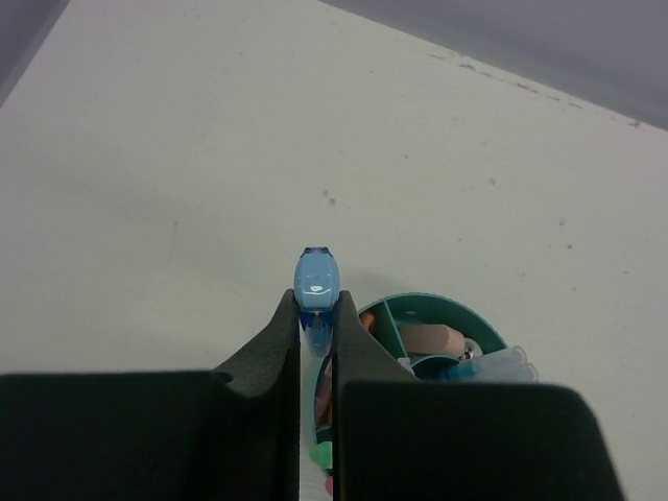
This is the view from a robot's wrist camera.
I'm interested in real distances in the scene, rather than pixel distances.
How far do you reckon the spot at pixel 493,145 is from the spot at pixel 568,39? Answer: 170 millimeters
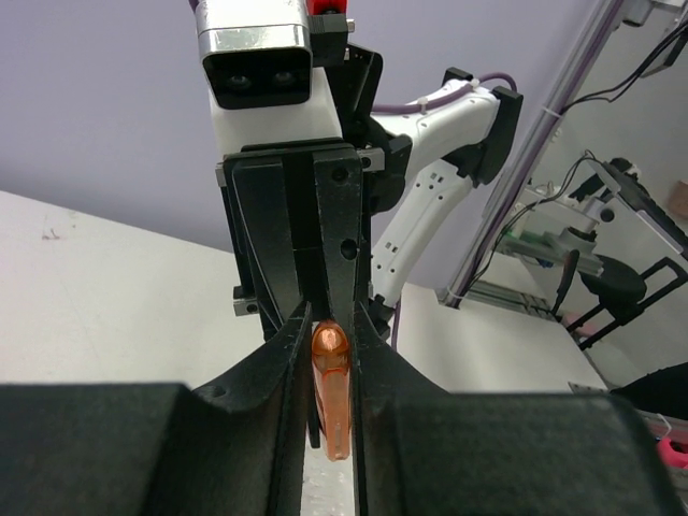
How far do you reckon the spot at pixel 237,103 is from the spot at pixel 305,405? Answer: 137 millimeters
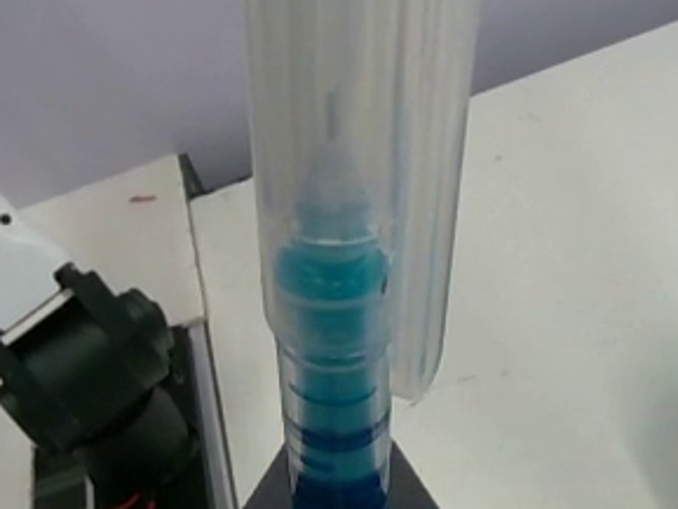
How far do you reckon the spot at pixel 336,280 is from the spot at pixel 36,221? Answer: 713 millimeters
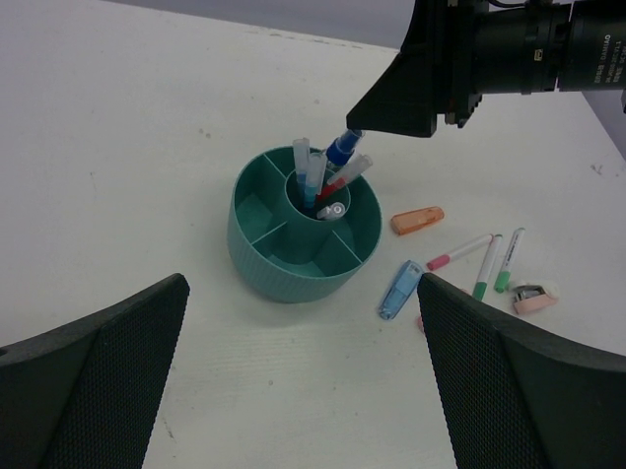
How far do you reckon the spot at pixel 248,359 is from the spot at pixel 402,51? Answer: 303 millimeters
